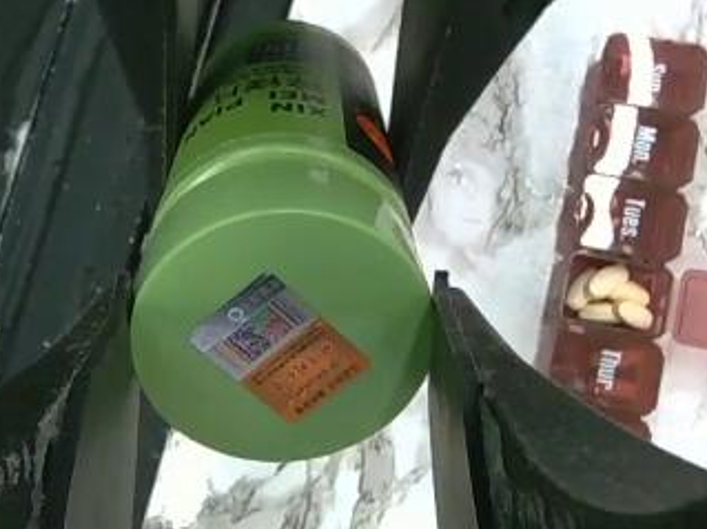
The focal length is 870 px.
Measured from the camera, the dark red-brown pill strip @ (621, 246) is 328 mm away.
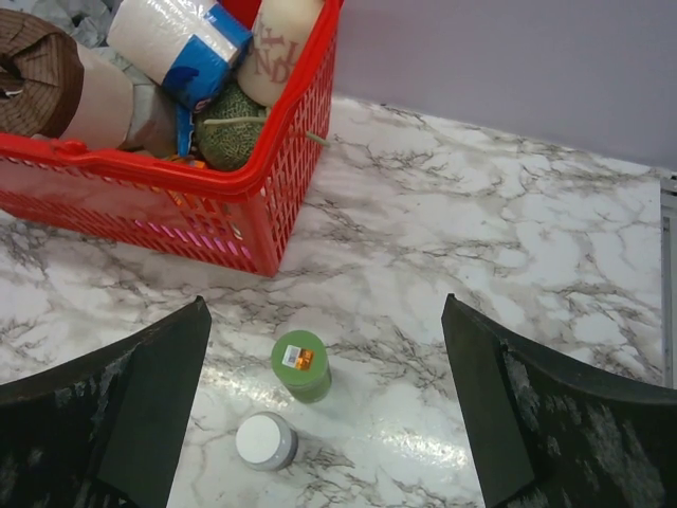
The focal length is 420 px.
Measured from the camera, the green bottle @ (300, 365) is 363 mm away.
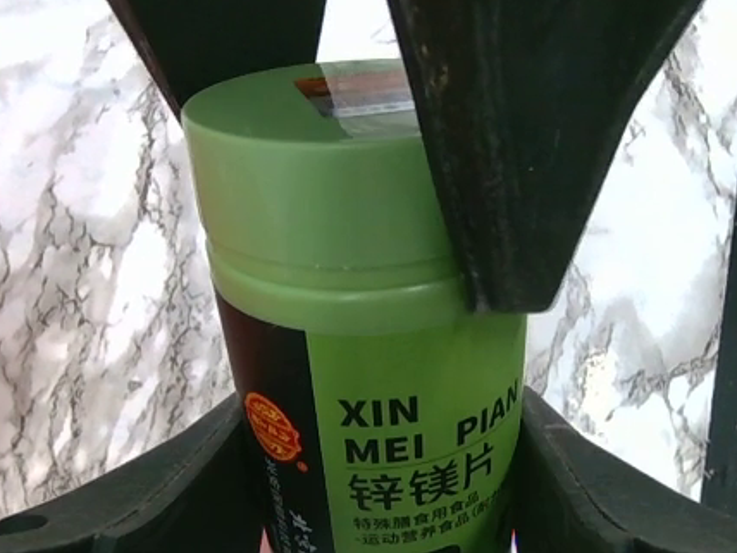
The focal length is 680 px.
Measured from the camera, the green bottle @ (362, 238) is 80 mm away.
